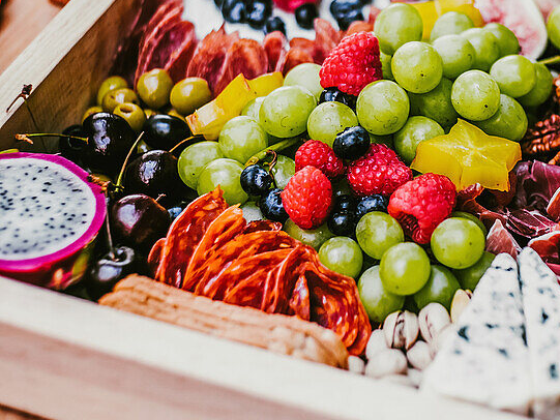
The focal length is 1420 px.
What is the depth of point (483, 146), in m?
0.650
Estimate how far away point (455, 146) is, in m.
0.644
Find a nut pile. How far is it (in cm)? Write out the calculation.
Location: (409, 342)
Endpoints: (364, 375), (471, 296)
Size in pixels = sqrt((471 - 364)^2 + (375 - 296)^2) = 133 px
Real size: about 5.6 cm
Depth = focal length * real size / size in pixels = 1420 * 5.6 / 133 = 59.8 cm
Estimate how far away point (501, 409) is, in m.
0.541
